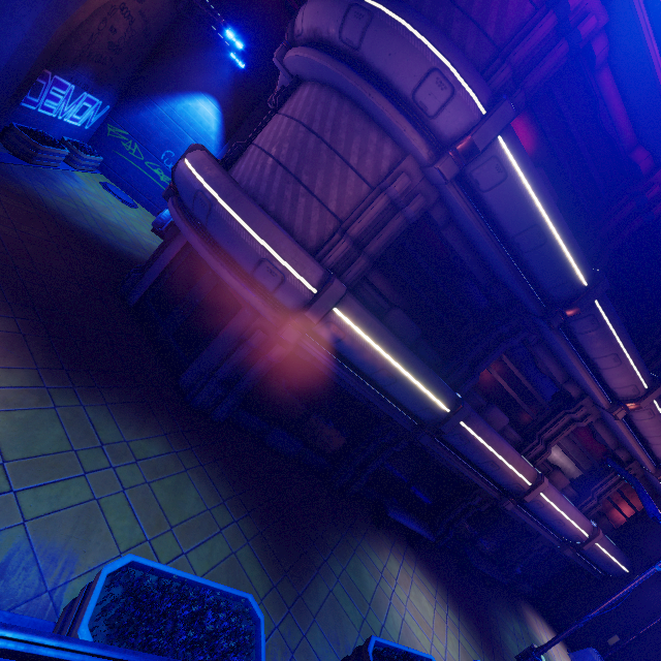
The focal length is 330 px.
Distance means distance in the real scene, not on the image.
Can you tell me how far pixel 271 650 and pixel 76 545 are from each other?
3.30 metres

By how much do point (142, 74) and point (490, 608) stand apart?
27.1 metres

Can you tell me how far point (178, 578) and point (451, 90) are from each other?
8795 millimetres

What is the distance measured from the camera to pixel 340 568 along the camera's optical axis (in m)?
7.67

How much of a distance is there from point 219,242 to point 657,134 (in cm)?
1057

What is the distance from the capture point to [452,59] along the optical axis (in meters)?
6.01

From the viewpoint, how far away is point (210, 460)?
23.7 feet

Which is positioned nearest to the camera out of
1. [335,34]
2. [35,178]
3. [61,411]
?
[61,411]

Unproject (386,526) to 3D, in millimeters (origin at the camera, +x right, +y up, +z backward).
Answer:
(1855, -6449, -10891)

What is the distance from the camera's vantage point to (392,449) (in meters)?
10.3

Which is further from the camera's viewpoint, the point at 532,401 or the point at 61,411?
the point at 532,401

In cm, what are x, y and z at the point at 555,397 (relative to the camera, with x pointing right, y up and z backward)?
(782, -232, -1151)

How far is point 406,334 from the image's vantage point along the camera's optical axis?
348 inches

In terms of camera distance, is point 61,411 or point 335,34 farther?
point 335,34

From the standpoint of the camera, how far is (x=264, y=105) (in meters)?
16.9

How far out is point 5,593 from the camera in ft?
11.5

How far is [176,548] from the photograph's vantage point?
17.1ft

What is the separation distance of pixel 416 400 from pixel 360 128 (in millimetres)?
6576

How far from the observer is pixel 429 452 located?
11070 mm

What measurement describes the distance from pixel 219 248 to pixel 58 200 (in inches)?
327

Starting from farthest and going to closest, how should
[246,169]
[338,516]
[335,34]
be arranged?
1. [338,516]
2. [246,169]
3. [335,34]

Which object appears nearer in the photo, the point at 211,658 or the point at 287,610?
the point at 211,658

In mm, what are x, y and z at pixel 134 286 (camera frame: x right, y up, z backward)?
(-5672, 1272, -9578)
